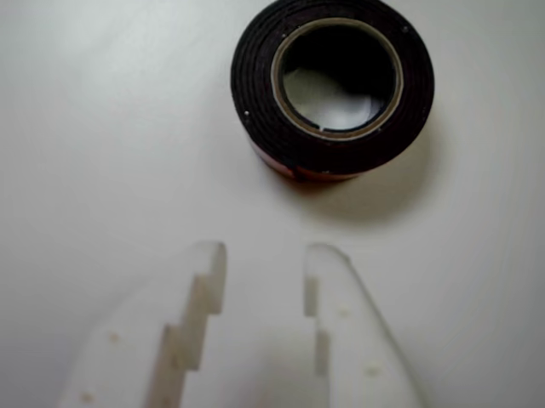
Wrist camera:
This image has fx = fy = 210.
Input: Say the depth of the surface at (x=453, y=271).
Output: approx. 6.9 inches
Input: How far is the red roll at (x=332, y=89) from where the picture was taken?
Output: approx. 7.3 inches
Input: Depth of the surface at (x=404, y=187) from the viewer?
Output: approx. 7.2 inches
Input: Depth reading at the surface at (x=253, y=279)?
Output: approx. 6.8 inches
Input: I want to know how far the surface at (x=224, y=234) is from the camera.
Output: approx. 6.9 inches
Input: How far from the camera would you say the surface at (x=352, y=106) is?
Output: approx. 7.2 inches
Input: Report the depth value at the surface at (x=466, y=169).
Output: approx. 7.2 inches
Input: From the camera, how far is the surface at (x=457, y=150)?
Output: approx. 7.3 inches
